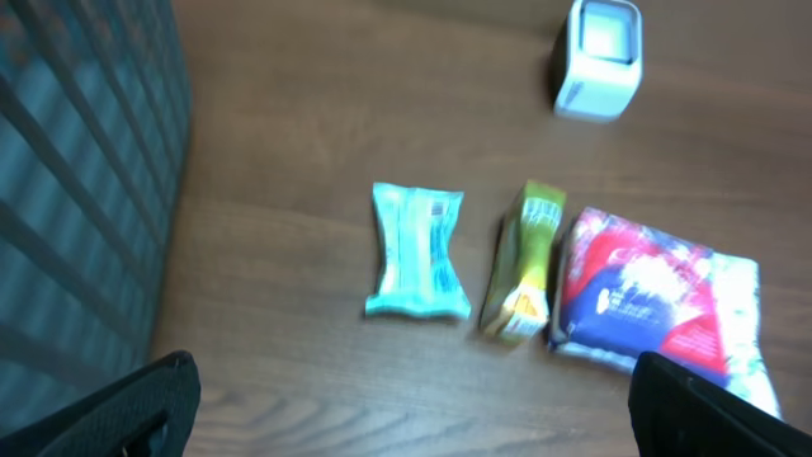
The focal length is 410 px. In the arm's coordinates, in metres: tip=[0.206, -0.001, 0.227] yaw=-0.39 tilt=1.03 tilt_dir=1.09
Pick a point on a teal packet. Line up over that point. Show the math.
Teal packet: pixel (421, 292)
Where the gripper would land: (352, 451)
Error right in the picture ≈ 0.046 m
Error up in the picture ≈ 0.114 m
Picture right, in the arm's axes = (cos(yaw), sin(yaw)) = (cos(-0.39), sin(-0.39)) = (0.925, -0.380)
Picture up, in the arm's axes = (-sin(yaw), cos(yaw)) = (0.380, 0.925)
Move = error right × picture right + error up × picture up = 0.046 × (0.925, -0.380) + 0.114 × (0.380, 0.925) = (0.086, 0.088) m
New position = tip + move = (0.206, -0.001) + (0.086, 0.088) = (0.292, 0.087) m
Length of the move = √(0.086² + 0.088²) = 0.123 m
Lined up before moving (within 0.02 m)? 0.123 ≥ 0.02, so no
